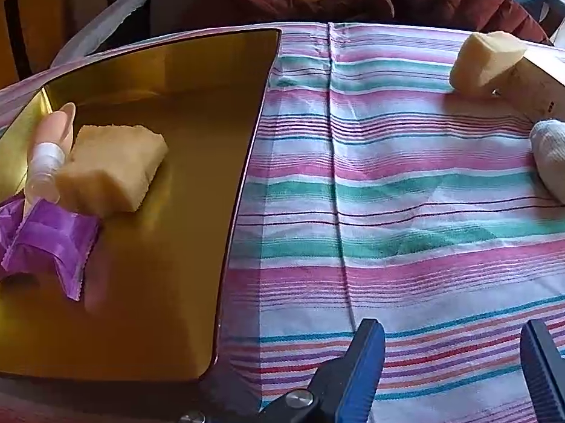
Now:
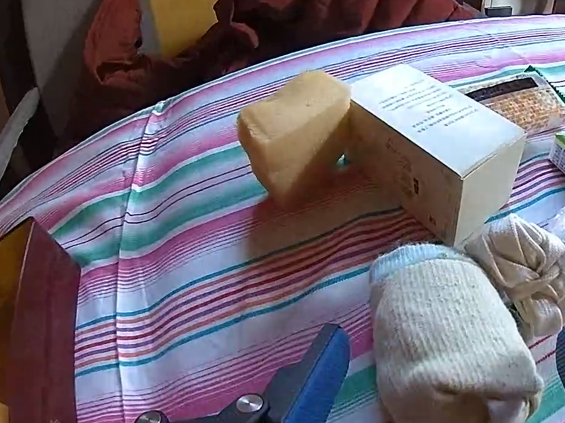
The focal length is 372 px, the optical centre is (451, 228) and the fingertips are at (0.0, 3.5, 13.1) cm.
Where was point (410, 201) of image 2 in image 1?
[542, 115]
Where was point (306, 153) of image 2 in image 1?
[499, 70]
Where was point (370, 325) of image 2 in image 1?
[530, 153]
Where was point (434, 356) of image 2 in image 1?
out of view
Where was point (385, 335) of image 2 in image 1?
[552, 141]
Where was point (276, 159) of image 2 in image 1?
[490, 63]
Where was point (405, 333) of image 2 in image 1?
out of view
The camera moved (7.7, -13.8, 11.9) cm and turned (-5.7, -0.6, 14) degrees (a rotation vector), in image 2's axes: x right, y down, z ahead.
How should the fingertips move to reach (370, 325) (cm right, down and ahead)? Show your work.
In image 1: (530, 153)
Lens distortion: small
With the camera's turn undone = (530, 153) rotated by (5.7, 0.6, -14) degrees = (511, 96)
Disparity in y = 96 − 325 = -229 px
Pixels from centre = 96 − 228 = -132 px
Depth = (focal length × move down − pixels from centre × move ahead) / disparity = (372 × (-13.8) − (-132) × 11.9) / (-229) = (-5133.6 − (-1570.8)) / (-229) = -3562.8 / (-229) = 15.6 cm
Right of the camera ≈ -3.5 cm
Down from the camera ≈ 4.2 cm
Offset = (right, down, depth) − fingertips = (-3.5, 4.2, 15.6) − (0.0, 3.5, 13.1) = (-3.5, 0.7, 2.5) cm
Is that point where the fingertips would close? no
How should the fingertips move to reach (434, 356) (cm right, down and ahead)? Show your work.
In image 1: out of view, so can't triangulate
Depth by eye ≈ 11.2 cm
Right of the camera = (x − centre x) × depth / focal length = (434 − 451) × 11.2 / 372 = -0.5 cm
Down from the camera = (y − centre y) × depth / focal length = (356 − 228) × 11.2 / 372 = 3.9 cm
Offset = (right, down, depth) − fingertips = (-0.5, 3.9, 11.2) − (0.0, 3.5, 13.1) = (-0.5, 0.4, -1.9) cm
Is that point where the fingertips would close? yes
